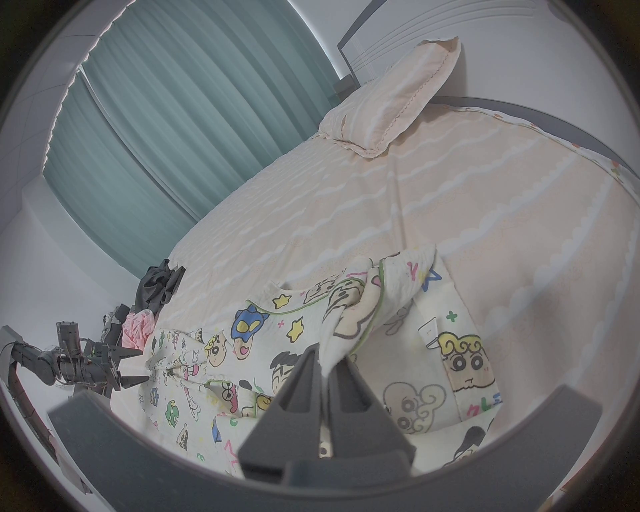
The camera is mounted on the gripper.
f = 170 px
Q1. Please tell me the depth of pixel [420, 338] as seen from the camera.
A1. Roughly 10.7 centimeters from the viewpoint.

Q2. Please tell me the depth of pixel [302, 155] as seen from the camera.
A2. Roughly 67.6 centimeters from the viewpoint.

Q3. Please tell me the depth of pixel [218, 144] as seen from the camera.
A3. Roughly 112.2 centimeters from the viewpoint.

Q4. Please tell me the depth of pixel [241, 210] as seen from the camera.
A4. Roughly 60.1 centimeters from the viewpoint.

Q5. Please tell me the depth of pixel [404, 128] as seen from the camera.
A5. Roughly 30.9 centimeters from the viewpoint.

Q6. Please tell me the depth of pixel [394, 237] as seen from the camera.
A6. Roughly 17.6 centimeters from the viewpoint.

